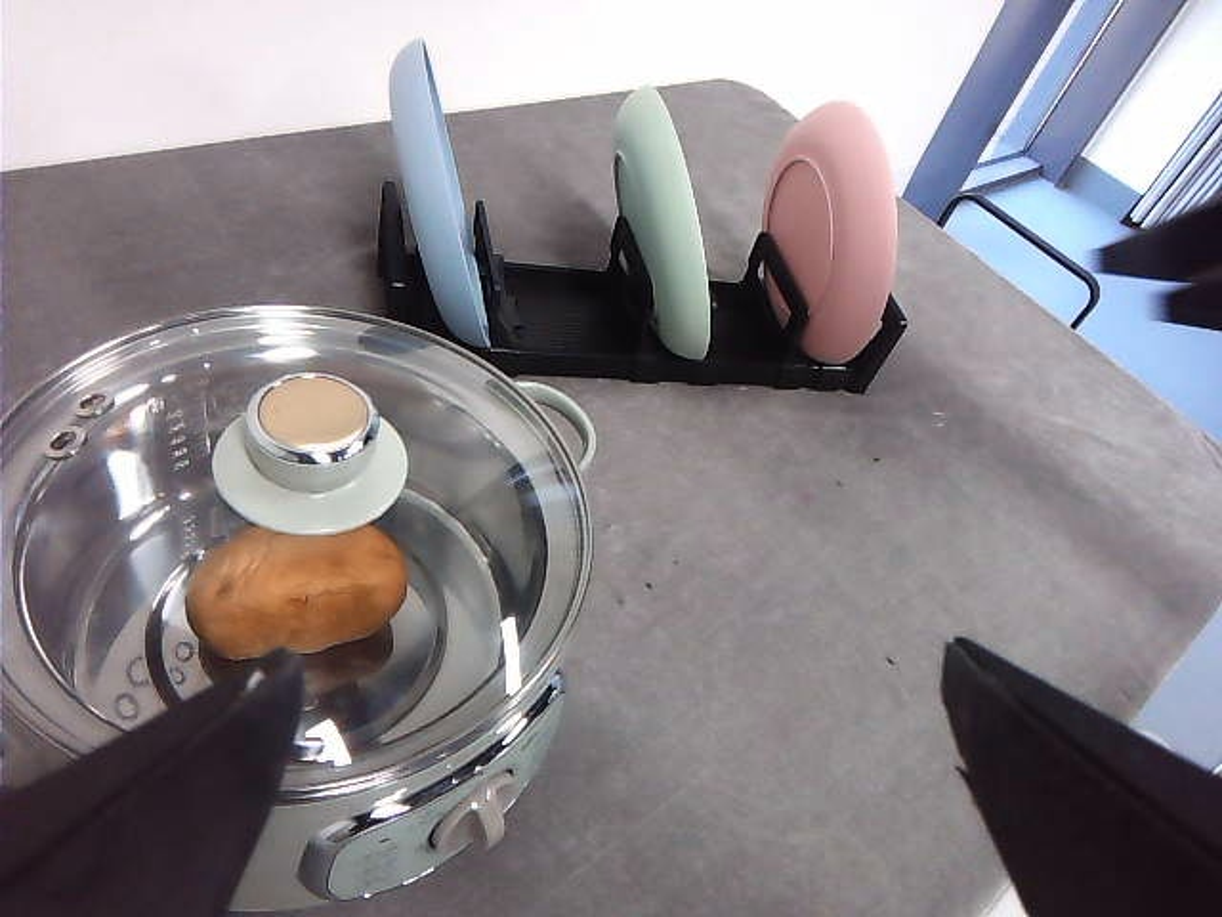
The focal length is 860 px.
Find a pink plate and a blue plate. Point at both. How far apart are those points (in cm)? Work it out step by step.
Pink plate: at (829, 211), depth ≈ 63.5 cm
Blue plate: at (417, 119), depth ≈ 50.8 cm
Offset across the image ≈ 27.0 cm
Depth offset = 63.5 - 50.8 = 12.7 cm
Distance = sqrt(offset across the image^2 + depth offset^2) = sqrt(27.0^2 + 12.7^2) = 29.8 cm
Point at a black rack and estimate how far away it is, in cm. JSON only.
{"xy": [558, 319], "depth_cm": 70.4}
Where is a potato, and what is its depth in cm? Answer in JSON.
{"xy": [270, 591], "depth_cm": 38.1}
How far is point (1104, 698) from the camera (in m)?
0.605
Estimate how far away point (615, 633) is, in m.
0.530
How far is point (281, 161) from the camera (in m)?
0.758
